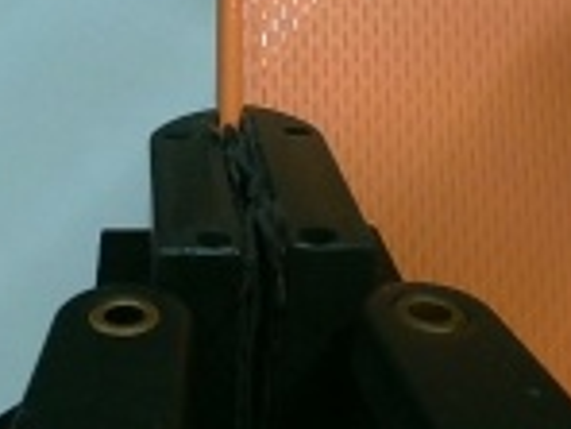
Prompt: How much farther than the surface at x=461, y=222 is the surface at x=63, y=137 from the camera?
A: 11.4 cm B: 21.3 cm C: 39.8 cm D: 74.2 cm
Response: B: 21.3 cm

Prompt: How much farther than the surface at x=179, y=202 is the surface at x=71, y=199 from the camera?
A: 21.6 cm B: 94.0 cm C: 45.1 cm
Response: A: 21.6 cm

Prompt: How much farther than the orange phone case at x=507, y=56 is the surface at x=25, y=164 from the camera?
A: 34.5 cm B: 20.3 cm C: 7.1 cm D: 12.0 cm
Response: B: 20.3 cm

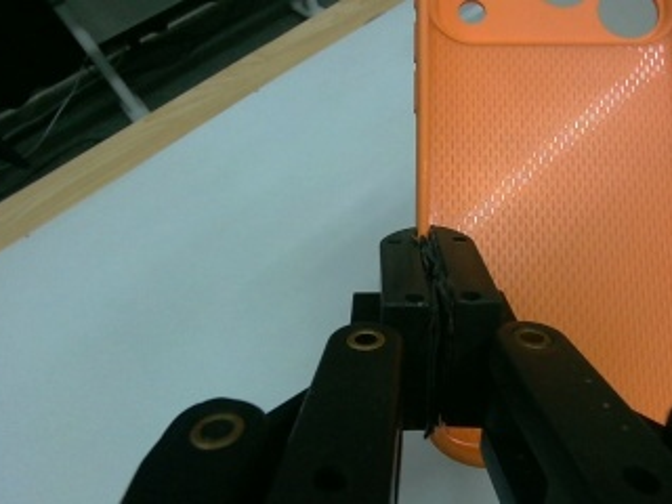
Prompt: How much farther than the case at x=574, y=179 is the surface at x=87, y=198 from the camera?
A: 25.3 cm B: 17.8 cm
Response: A: 25.3 cm

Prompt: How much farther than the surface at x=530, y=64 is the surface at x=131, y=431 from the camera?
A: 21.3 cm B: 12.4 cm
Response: B: 12.4 cm

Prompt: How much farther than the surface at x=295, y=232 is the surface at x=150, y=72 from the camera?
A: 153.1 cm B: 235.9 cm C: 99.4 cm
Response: A: 153.1 cm

